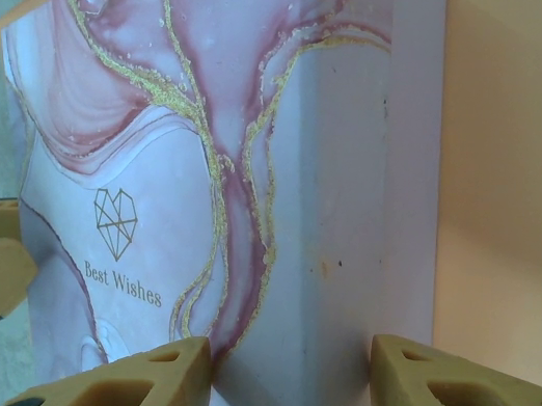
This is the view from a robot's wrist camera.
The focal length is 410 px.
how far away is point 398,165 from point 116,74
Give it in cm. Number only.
7.6
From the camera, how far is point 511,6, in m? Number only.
0.105
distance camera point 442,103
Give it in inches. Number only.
4.7
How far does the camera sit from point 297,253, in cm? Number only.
7.2
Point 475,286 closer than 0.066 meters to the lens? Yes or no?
no
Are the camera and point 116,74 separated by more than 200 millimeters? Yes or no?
no
